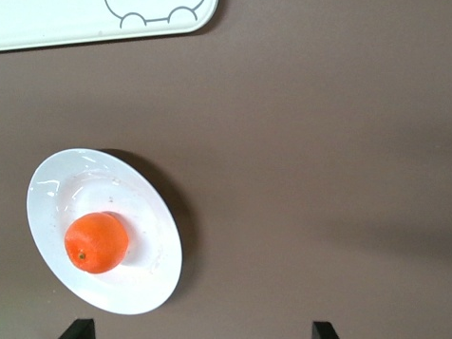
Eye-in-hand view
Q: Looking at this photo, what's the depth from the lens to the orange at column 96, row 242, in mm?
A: 421 mm
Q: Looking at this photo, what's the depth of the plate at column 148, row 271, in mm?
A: 467 mm
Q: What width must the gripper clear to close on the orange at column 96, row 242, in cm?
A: 7.3 cm
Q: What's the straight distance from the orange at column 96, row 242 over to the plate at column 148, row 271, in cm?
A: 8.0 cm
